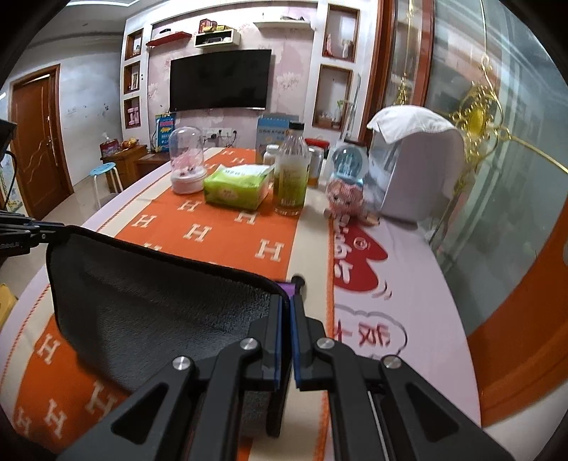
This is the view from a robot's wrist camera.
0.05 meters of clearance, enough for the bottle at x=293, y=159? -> No
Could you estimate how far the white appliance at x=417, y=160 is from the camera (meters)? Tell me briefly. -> From the viewpoint of this photo, the white appliance at x=417, y=160 is 0.403 meters away.
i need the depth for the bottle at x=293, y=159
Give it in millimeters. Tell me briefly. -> The distance between the lens and the bottle at x=293, y=159 is 406 millimeters.
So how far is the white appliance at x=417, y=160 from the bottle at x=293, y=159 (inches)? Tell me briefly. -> From the white appliance at x=417, y=160 to the bottle at x=293, y=159 it is 11.3 inches.
